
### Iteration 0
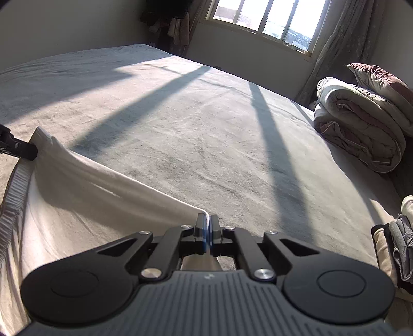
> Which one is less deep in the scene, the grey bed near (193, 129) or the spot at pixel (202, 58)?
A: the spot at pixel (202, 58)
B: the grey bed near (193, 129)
B
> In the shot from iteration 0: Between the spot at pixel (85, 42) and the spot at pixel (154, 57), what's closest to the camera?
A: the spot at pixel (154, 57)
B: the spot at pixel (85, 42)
A
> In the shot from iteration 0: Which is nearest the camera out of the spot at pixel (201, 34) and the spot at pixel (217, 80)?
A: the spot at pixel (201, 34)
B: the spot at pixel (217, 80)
B

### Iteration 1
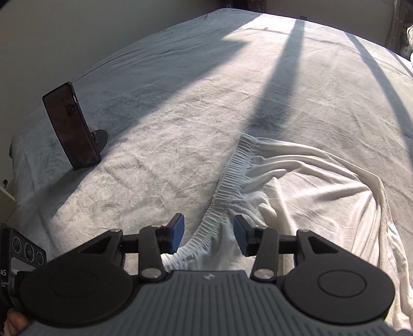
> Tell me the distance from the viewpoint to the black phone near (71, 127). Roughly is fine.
0.3 meters
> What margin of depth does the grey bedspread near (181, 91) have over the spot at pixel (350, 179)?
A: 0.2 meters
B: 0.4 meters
A

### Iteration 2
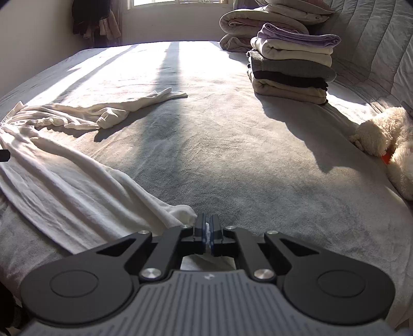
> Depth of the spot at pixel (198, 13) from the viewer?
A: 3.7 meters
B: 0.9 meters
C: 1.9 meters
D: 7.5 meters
C
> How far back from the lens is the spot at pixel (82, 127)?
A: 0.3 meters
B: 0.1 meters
A
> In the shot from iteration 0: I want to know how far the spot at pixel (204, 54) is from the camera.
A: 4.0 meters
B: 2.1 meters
B
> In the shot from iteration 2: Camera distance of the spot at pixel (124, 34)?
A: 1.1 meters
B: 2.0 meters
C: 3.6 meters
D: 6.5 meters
B
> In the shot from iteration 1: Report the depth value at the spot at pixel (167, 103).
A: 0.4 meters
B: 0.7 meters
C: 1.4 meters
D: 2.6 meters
A
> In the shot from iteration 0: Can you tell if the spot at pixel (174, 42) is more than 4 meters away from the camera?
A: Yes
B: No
B
